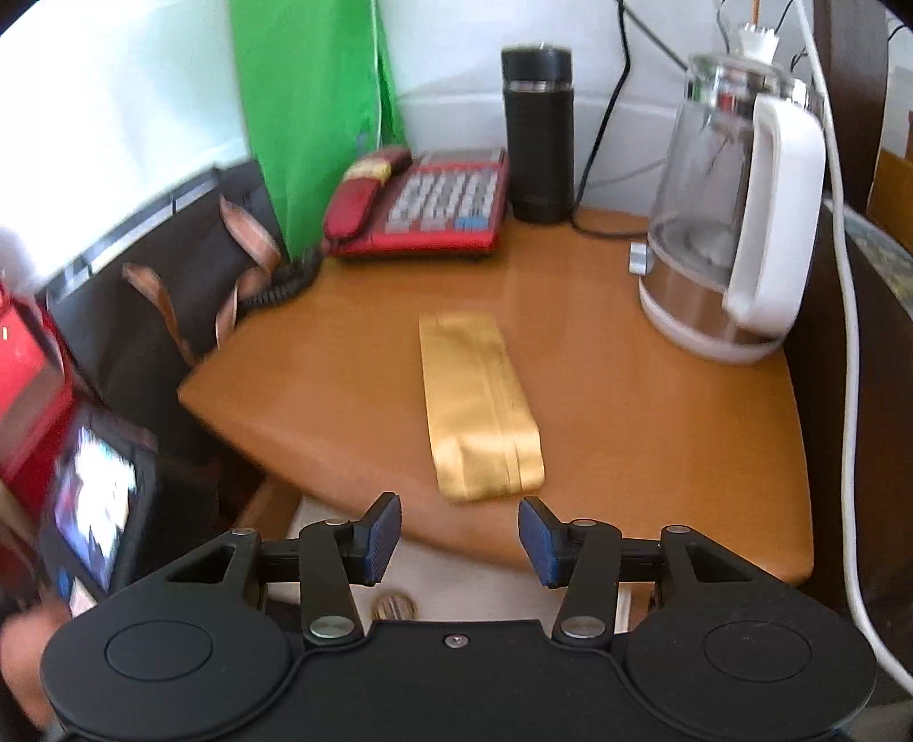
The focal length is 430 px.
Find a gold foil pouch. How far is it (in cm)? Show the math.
Position in the image: (477, 400)
Opposite edges: (427, 413), (526, 399)
Size in the image = sqrt((526 - 427)**2 + (413 - 399)**2) = 100 px
Physical size ~ 5.4 cm
Depth = focal length * physical size / size in the image = 430 * 5.4 / 100 = 23.2 cm
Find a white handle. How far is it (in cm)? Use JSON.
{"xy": [795, 219], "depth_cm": 13.9}
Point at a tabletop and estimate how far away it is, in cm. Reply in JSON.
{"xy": [343, 366], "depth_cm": 30.1}
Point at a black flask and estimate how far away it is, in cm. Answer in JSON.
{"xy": [538, 134], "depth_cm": 35.0}
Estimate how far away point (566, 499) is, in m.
0.215
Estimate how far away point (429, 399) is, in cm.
23.4
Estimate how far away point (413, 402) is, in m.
0.270
